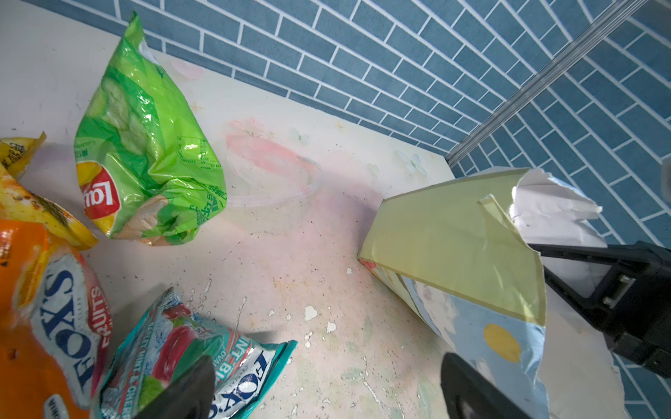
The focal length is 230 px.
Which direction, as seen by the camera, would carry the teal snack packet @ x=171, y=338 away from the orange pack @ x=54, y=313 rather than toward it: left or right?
right

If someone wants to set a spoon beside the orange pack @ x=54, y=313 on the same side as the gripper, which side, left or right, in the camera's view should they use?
right

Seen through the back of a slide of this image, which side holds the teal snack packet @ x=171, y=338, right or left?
right

